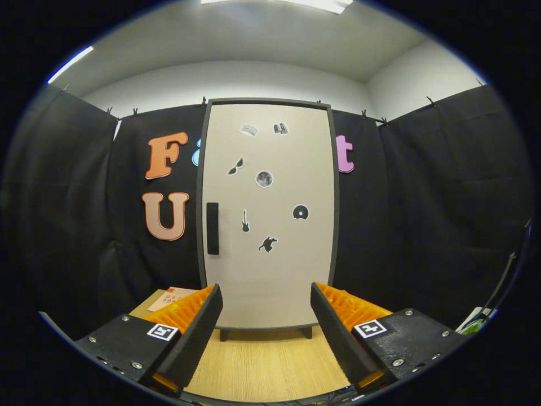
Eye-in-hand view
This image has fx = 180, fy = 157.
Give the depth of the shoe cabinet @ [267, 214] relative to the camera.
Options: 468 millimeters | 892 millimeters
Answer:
468 millimeters
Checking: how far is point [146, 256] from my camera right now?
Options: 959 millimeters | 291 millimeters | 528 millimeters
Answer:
959 millimeters
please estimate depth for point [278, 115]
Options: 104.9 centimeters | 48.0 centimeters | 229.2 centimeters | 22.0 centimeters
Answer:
48.0 centimeters
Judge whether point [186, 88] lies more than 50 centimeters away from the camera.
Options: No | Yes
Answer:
Yes
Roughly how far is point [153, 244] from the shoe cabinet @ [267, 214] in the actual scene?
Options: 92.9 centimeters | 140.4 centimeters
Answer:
92.9 centimeters
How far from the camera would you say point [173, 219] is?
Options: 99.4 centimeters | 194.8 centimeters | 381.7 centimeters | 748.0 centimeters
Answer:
99.4 centimeters
